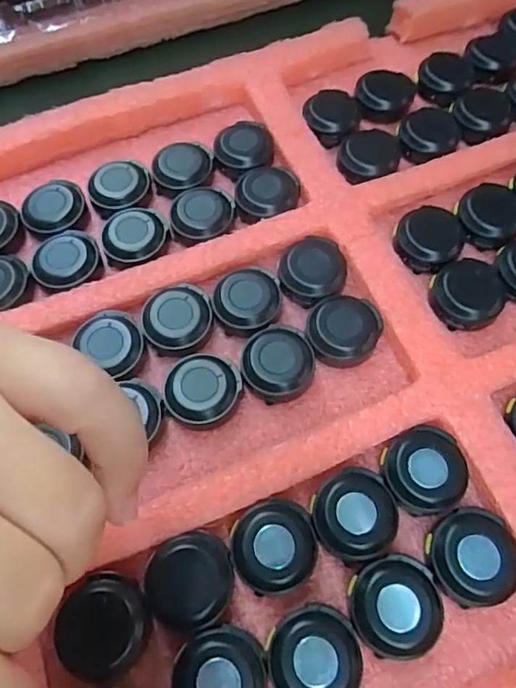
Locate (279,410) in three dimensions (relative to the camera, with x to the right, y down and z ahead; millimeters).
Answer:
(9, 27, 225)

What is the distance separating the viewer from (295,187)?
0.262 meters

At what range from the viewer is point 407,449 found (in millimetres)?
208

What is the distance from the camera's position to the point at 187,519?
19.8 centimetres

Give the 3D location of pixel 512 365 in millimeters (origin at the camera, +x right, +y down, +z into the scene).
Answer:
(98, 8, 219)

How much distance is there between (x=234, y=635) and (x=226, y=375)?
0.090 metres

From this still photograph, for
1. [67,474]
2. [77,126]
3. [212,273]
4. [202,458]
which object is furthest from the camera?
[77,126]

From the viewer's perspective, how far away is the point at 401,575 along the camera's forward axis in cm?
19.0

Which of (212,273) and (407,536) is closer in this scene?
(407,536)

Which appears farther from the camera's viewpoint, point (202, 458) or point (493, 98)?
point (493, 98)

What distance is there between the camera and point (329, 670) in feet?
0.587

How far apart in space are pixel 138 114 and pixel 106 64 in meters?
0.079

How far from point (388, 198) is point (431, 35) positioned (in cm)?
12.6

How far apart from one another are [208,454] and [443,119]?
19.8 centimetres

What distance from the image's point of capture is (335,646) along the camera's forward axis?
0.182 m

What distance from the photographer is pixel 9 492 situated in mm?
114

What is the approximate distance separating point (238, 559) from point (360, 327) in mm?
98

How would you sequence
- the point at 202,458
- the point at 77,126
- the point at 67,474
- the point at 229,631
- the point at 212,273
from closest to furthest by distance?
1. the point at 67,474
2. the point at 229,631
3. the point at 202,458
4. the point at 212,273
5. the point at 77,126

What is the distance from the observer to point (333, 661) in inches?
7.09

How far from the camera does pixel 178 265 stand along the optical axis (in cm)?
24.1

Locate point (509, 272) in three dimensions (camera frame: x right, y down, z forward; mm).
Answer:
(107, -31, 239)

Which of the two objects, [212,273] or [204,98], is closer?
[212,273]

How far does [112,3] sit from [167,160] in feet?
0.410
